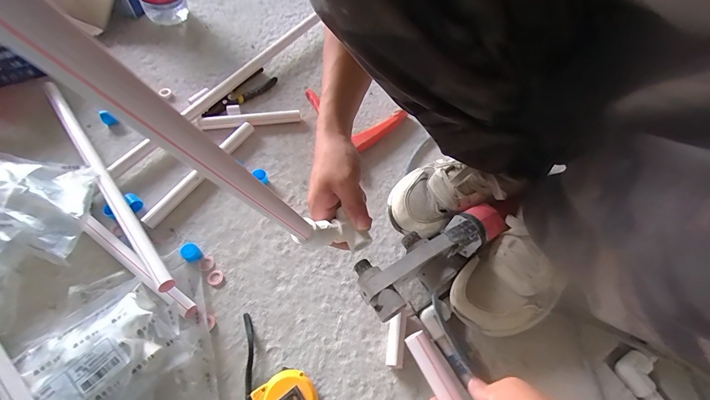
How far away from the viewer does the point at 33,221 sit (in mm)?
444

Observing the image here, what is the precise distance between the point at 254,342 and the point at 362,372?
142 mm

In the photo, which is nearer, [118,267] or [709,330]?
[709,330]

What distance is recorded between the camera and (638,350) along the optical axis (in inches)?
18.34

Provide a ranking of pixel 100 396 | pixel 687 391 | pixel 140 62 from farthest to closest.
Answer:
pixel 140 62 → pixel 687 391 → pixel 100 396

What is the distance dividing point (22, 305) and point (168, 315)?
210 millimetres

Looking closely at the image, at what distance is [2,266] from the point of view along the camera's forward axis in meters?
0.442

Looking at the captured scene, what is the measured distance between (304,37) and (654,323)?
0.772 meters

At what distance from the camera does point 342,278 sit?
0.486 meters

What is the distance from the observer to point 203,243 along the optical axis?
49.7 centimetres

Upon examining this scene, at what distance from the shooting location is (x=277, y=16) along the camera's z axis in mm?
797

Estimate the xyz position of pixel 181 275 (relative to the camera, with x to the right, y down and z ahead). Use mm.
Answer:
(-237, 103, 466)

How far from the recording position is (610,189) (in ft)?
0.642

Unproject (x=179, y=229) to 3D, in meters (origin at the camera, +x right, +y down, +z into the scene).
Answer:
(-0.262, 0.043, 0.506)

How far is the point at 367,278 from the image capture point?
387 mm

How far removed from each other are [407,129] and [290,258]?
33.2 centimetres

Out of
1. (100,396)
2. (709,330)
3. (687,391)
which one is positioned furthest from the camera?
(687,391)

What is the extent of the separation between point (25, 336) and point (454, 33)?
578mm

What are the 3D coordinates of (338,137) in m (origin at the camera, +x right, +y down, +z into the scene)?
(-0.020, -0.074, 0.405)

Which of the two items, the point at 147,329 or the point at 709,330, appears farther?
the point at 147,329

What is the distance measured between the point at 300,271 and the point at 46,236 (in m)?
0.322

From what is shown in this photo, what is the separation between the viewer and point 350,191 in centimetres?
39.6

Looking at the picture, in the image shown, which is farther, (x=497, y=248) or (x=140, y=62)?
(x=140, y=62)
